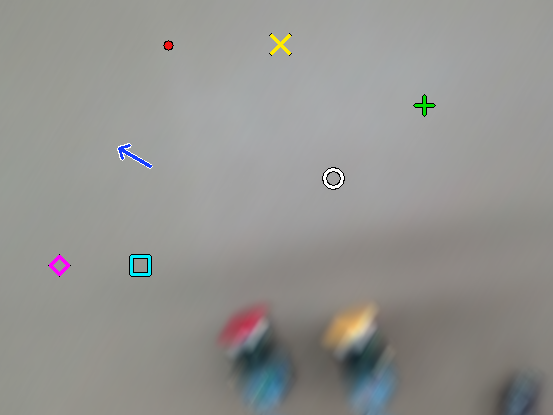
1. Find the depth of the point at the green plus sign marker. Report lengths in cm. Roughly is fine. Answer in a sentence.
The depth of the point at the green plus sign marker is 49 cm.
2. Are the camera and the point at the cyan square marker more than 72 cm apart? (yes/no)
No
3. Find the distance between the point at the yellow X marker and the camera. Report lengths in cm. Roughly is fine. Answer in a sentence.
The image puts the point at the yellow X marker at a depth of 50 cm.
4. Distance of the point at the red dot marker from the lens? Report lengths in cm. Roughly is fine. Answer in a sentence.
The point at the red dot marker is at a depth of 51 cm.
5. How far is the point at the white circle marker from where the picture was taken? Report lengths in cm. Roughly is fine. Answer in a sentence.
The image puts the point at the white circle marker at a depth of 51 cm.
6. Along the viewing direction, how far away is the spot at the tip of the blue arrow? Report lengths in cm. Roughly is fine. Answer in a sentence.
The camera is separated from the spot at the tip of the blue arrow by 52 cm.
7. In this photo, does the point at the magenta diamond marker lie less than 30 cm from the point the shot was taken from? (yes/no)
No
